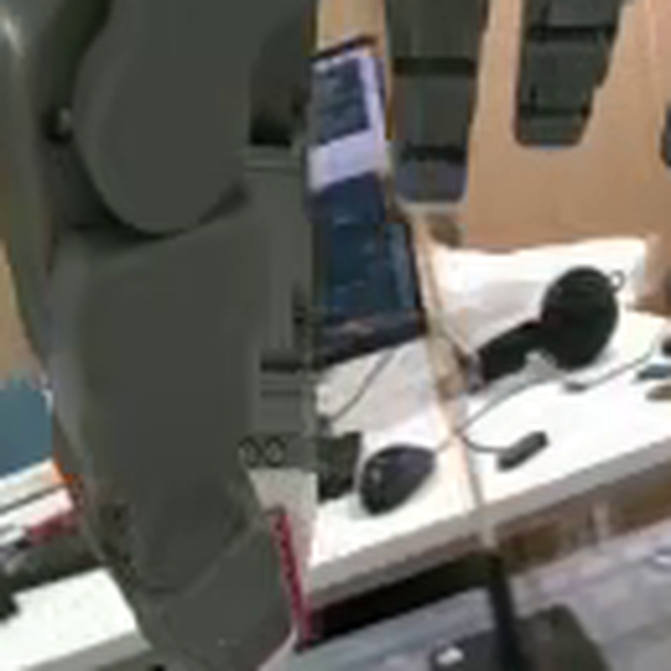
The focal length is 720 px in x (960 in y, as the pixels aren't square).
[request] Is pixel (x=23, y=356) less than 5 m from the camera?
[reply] Yes
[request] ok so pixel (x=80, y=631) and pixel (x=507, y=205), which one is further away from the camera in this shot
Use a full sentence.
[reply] Between pixel (x=80, y=631) and pixel (x=507, y=205), the one lying at greater depth is pixel (x=507, y=205).
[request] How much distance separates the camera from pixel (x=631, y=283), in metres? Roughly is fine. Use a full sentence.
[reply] Seen from the camera, pixel (x=631, y=283) lies at a depth of 1.09 m.
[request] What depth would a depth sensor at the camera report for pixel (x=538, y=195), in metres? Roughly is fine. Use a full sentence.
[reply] Relative to the camera, pixel (x=538, y=195) sits at a depth of 2.56 m.
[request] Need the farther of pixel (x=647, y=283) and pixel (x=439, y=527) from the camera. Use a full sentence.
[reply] Seen from the camera, of pixel (x=647, y=283) and pixel (x=439, y=527) the further one is pixel (x=647, y=283).
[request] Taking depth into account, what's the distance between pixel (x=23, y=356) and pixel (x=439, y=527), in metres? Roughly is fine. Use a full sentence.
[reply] A string stretched from pixel (x=23, y=356) to pixel (x=439, y=527) would measure 2.47 m.
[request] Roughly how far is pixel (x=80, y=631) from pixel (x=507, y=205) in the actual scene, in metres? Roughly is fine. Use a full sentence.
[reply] The segment joining pixel (x=80, y=631) and pixel (x=507, y=205) has a length of 2.14 m.
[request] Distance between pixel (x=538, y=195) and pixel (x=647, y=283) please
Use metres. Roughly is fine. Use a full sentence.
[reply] The estimated distance from pixel (x=647, y=283) to pixel (x=538, y=195) is 1.47 m.
